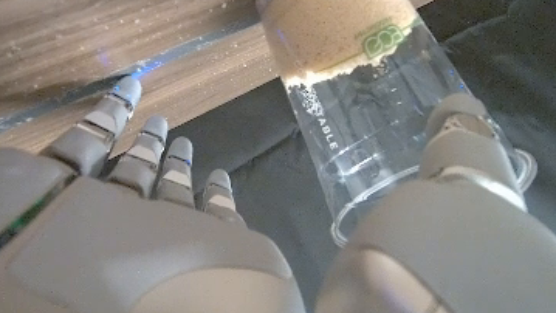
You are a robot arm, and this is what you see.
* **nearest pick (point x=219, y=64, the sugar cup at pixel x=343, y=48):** the sugar cup at pixel x=343, y=48
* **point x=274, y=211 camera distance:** 50 cm
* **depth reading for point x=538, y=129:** 72 cm
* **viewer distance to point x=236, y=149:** 49 cm
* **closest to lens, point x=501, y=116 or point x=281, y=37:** point x=281, y=37
